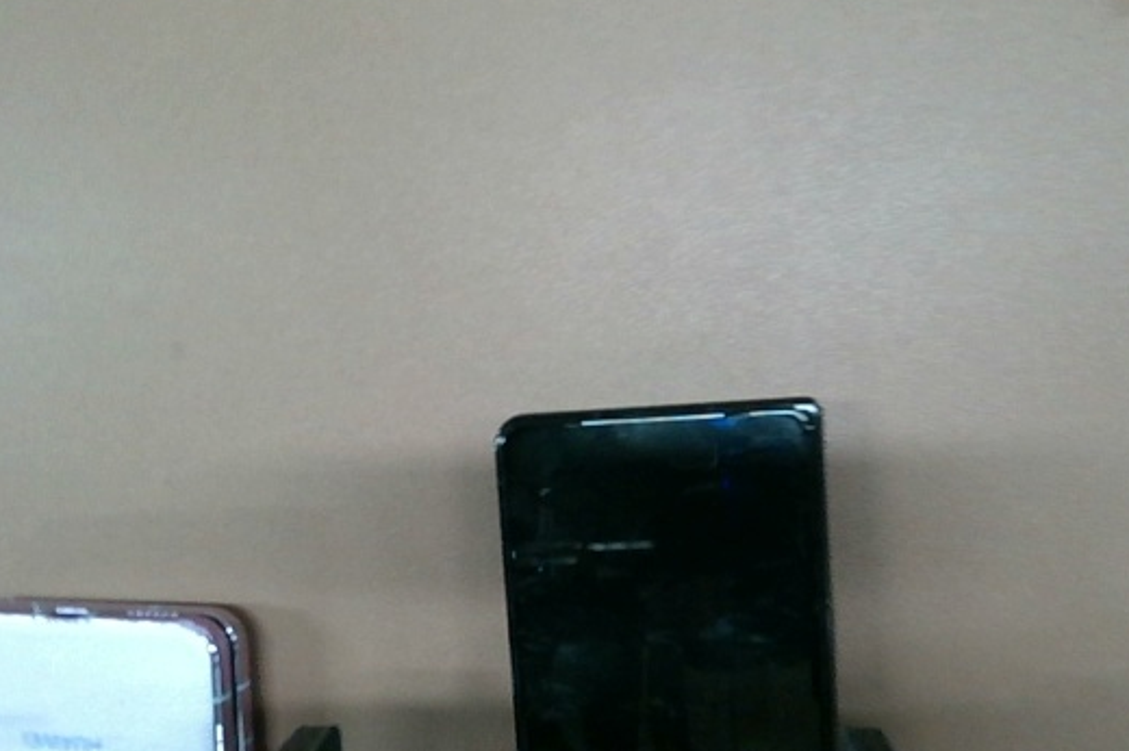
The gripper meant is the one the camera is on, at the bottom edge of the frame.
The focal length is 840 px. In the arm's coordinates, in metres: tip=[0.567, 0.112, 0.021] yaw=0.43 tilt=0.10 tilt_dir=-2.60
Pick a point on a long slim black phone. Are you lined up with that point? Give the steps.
Long slim black phone: pixel (667, 658)
Where the gripper would land: (603, 714)
Error right in the picture ≈ 0.014 m
Error up in the picture ≈ 0.012 m
Picture right, in the arm's axes = (cos(yaw), sin(yaw)) = (cos(0.43), sin(0.43)) = (0.909, 0.417)
Picture up, in the arm's axes = (-sin(yaw), cos(yaw)) = (-0.417, 0.909)
Move = error right · picture right + error up · picture up = 0.014 · (0.909, 0.417) + 0.012 · (-0.417, 0.909) = (0.008, 0.017) m
Goal = tip + move = (0.567, 0.112) + (0.008, 0.017) = (0.575, 0.129) m
Length of the move = √(0.008² + 0.017²) = 0.019 m
Lined up (within 0.02 m)? 0.019 < 0.02, so yes
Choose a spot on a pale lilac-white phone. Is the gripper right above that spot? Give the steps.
Pale lilac-white phone: pixel (79, 734)
Where the gripper would land: (603, 714)
Error right in the picture ≈ -0.123 m
Error up in the picture ≈ -0.010 m
Picture right, in the arm's axes = (cos(yaw), sin(yaw)) = (cos(0.43), sin(0.43)) = (0.909, 0.417)
Picture up, in the arm's axes = (-sin(yaw), cos(yaw)) = (-0.417, 0.909)
Move = error right · picture right + error up · picture up = -0.123 · (0.909, 0.417) + (-0.010) · (-0.417, 0.909) = (-0.108, -0.060) m
Goal = tip + move = (0.567, 0.112) + (-0.108, -0.060) = (0.459, 0.052) m
Length of the move = √((-0.108)² + (-0.060)²) = 0.124 m
Lined up (within 0.02 m)? 0.124 ≥ 0.02, so no
